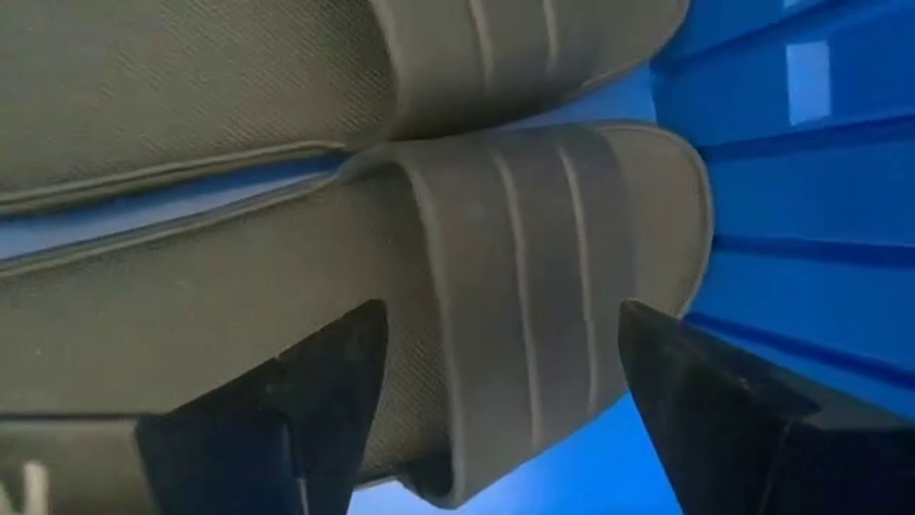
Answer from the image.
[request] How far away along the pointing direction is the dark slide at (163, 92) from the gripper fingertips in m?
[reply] About 0.030 m.
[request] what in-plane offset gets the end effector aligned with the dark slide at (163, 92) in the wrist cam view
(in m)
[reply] 0.086 m to the left, 0.053 m up.
